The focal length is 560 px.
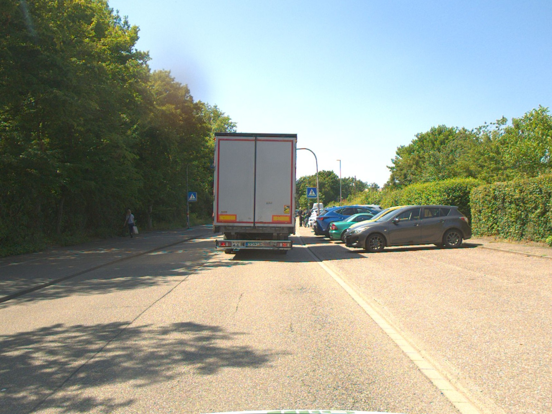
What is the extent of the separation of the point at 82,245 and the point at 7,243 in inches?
203

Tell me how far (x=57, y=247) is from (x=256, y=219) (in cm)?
1257

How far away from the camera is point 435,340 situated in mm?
6432

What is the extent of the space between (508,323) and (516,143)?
16187mm

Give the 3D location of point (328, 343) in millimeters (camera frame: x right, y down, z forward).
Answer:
(622, 1523, 6553)

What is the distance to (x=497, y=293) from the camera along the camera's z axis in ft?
33.7

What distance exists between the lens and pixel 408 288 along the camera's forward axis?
1063 centimetres

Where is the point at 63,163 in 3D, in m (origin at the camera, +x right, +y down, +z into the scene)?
(-10.51, -2.07, 27.67)

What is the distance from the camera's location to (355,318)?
8071mm

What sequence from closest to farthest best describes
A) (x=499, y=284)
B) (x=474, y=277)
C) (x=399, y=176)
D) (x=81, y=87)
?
(x=499, y=284) → (x=474, y=277) → (x=81, y=87) → (x=399, y=176)

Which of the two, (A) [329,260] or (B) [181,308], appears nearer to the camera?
(B) [181,308]

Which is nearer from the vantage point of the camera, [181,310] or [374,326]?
[374,326]

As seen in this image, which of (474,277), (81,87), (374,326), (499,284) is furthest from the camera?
(81,87)

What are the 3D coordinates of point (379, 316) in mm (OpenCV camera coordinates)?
(1521, 1535, 8204)

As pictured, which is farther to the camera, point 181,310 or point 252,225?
point 252,225

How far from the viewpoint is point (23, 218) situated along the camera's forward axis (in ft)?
80.4

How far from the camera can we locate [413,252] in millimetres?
19304

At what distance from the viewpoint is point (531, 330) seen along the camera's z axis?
6727 millimetres

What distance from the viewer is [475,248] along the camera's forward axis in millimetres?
19072

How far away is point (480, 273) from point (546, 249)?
554cm

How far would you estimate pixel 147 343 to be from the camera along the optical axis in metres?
6.68

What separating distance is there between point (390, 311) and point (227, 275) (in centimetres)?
619

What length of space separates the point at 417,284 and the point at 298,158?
6.95 metres
